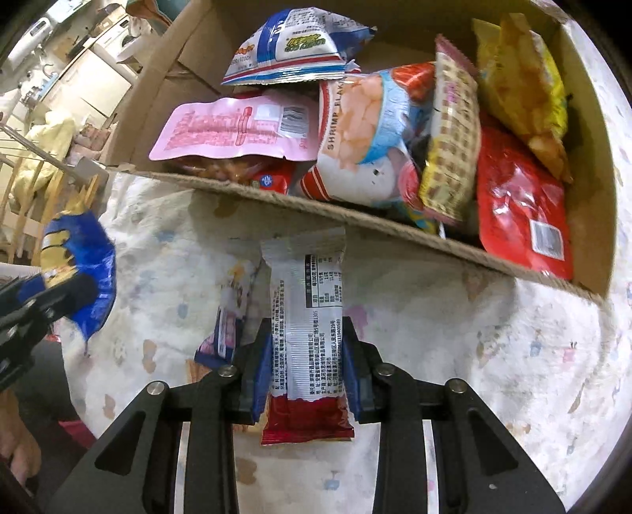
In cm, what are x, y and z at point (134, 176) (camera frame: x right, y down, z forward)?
(-21.6, -10.8, 23.6)

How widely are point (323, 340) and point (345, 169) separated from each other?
0.253ft

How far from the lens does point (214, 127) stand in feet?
0.414

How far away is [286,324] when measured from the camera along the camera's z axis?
105mm

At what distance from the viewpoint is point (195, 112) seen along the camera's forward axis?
5.17 inches

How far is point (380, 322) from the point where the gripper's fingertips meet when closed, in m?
0.043

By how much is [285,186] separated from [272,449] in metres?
0.171

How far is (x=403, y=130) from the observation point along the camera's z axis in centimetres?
8.6

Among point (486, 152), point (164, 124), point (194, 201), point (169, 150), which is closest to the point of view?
point (486, 152)

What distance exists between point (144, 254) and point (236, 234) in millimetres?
98

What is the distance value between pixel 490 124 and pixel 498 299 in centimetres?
10.4

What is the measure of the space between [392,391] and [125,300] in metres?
0.235

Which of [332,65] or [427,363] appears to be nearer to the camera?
[332,65]

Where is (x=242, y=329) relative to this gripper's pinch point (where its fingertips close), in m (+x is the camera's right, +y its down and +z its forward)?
(-0.042, 0.006, 0.020)

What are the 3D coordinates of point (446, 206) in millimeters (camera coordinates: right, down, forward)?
(62, -25, 93)

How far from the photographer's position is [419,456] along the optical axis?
0.040 meters

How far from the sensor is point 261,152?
0.408ft

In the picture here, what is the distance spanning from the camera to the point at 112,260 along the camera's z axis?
0.407 ft

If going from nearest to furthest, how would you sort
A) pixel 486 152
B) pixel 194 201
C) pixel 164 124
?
pixel 486 152, pixel 164 124, pixel 194 201

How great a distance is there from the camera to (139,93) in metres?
0.109

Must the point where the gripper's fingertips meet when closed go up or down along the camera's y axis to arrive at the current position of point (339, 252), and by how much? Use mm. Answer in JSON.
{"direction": "up", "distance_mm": 41}

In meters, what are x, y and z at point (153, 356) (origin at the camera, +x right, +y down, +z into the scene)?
(-0.126, 0.077, 0.160)

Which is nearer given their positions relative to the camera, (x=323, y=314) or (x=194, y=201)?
(x=323, y=314)

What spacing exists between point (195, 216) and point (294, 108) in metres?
0.113

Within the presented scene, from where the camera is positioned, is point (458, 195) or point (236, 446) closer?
point (458, 195)

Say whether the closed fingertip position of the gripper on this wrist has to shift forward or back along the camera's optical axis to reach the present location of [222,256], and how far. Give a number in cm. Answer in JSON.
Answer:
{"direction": "forward", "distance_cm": 3.9}

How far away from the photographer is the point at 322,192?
0.125m
